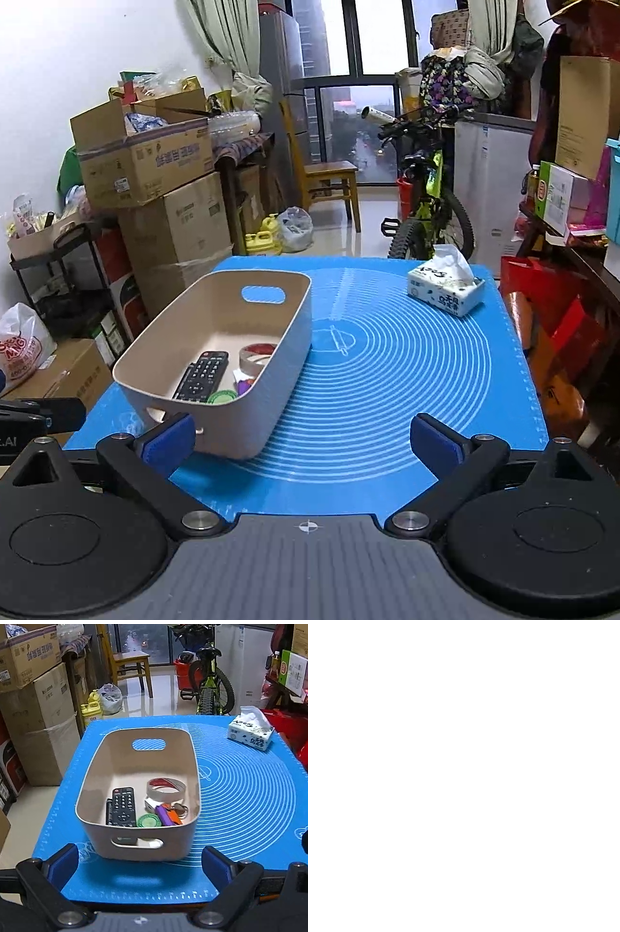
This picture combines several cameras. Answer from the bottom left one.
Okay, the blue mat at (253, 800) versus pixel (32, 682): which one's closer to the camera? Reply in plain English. That's the blue mat at (253, 800).
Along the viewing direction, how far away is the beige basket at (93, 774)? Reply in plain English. 46.6 centimeters.
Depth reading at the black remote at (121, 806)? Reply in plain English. I'd say 49.9 centimeters.
